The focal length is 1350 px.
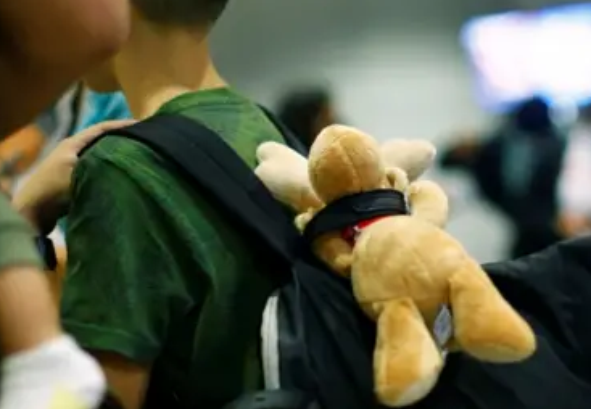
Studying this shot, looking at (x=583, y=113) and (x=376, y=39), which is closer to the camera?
(x=583, y=113)

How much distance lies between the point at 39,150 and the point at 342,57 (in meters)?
7.05

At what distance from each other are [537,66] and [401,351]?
24.7 feet

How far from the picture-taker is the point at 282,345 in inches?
45.8

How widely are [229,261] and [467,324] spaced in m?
0.23

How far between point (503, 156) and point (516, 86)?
372 cm

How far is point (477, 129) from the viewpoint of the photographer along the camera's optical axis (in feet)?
28.9

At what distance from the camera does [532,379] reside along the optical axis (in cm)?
123

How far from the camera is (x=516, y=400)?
1.20 metres

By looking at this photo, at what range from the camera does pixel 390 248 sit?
1.16 metres

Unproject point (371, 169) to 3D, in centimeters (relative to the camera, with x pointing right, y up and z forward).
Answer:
(7, 3, 124)

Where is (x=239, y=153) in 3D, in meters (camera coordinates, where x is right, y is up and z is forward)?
(-0.06, 0.05, 1.32)

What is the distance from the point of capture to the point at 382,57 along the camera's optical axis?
8.90 m

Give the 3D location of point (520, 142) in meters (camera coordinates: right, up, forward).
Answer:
(0.80, 0.22, 4.80)

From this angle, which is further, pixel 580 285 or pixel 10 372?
pixel 580 285

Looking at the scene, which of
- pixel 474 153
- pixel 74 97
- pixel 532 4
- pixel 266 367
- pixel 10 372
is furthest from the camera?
pixel 532 4

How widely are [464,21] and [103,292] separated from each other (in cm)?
780

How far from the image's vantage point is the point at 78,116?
1770 millimetres

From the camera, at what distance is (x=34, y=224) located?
1370mm

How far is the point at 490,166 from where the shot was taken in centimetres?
500

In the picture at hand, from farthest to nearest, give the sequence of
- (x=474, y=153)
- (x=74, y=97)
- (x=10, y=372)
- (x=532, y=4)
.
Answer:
1. (x=532, y=4)
2. (x=474, y=153)
3. (x=74, y=97)
4. (x=10, y=372)

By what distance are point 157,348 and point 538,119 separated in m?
3.74

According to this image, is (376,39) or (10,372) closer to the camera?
(10,372)
